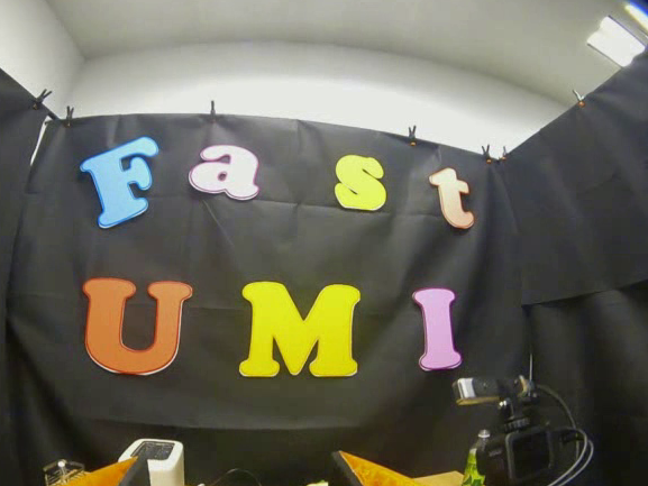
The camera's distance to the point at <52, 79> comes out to 59.0 inches.
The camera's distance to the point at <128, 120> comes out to 44.7 inches.
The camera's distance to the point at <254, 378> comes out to 34.9 inches.
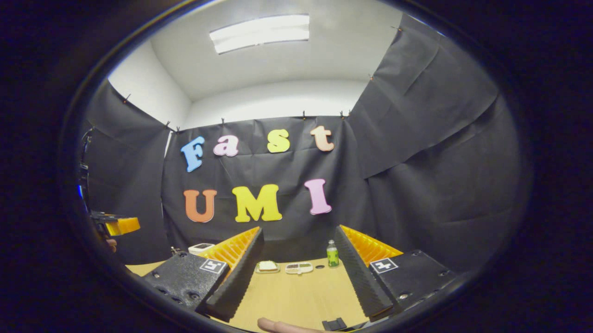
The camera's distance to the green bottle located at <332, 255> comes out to 25.9 inches.
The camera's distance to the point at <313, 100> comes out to 84.3 inches.
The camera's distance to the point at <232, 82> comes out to 85.1 inches.
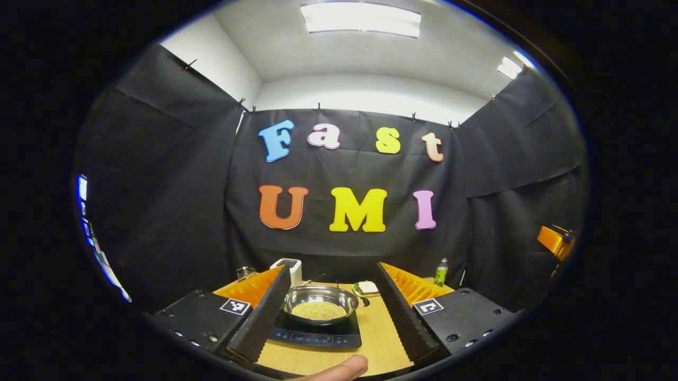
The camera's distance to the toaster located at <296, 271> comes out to 27.5 inches.
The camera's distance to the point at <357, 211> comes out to 39.8 inches.
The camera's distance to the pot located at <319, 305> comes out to 19.2 inches.
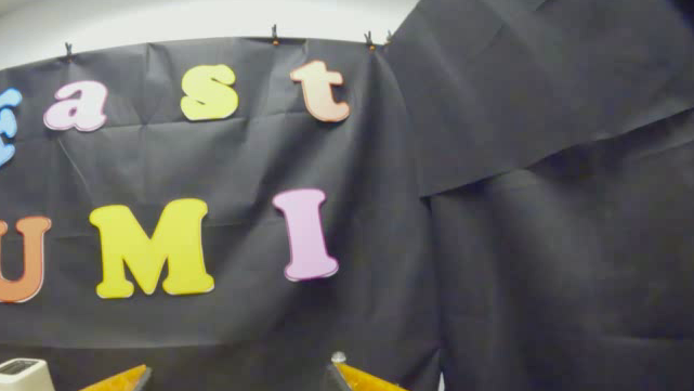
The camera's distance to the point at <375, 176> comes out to 48.2 inches.
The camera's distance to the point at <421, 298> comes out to 42.9 inches.
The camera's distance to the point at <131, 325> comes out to 31.5 inches.
